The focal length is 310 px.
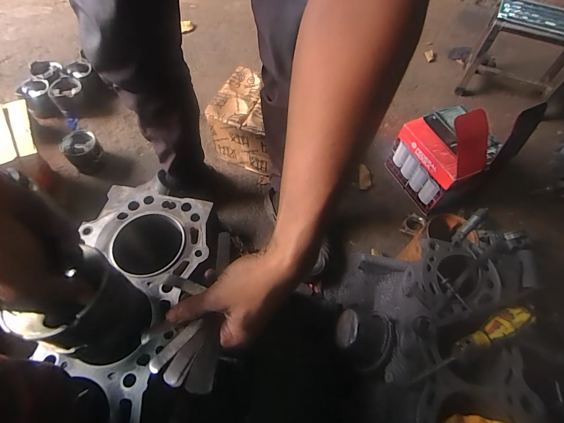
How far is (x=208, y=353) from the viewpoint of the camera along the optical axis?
272 mm

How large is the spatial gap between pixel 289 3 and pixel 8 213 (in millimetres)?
345

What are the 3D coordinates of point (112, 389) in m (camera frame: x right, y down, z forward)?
(-0.180, 0.190, 0.327)

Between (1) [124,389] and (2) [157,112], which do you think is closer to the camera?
(1) [124,389]

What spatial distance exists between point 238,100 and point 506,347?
2.426 ft

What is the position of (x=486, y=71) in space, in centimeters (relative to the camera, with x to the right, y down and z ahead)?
(73.5, -50.1, 110.4)

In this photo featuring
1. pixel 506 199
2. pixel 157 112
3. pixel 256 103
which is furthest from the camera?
pixel 506 199

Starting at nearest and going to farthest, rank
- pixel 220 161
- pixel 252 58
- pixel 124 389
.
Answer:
1. pixel 124 389
2. pixel 220 161
3. pixel 252 58

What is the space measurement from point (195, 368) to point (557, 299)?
35.70 inches

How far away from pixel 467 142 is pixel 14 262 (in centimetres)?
75.9

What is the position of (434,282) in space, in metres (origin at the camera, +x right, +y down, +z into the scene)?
(0.225, 0.104, 0.453)

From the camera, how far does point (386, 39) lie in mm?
203

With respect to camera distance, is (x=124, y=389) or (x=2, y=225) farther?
(x=124, y=389)

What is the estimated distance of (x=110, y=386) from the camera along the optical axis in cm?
33.0

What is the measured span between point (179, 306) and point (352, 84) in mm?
244

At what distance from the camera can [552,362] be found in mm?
503

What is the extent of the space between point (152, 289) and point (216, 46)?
3.564 feet

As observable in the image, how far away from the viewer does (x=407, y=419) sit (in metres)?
0.37

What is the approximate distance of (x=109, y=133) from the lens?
96.1 cm

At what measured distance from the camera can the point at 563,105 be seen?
3.463ft

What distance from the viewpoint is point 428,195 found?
2.580 ft

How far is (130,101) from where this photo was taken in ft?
1.86
